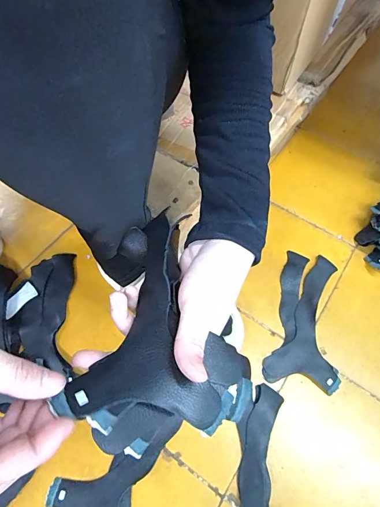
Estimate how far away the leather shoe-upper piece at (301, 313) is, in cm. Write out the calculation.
Edges: (295, 252), (269, 383)
Real size ≈ 19.4 cm
Apparent size = √((295 − 269)² + (383 − 252)²) = 134 px
Focal length ≈ 330 px
Distance = focal length × real size ÷ apparent size = 330 × 19.4 ÷ 134 = 47.8 cm
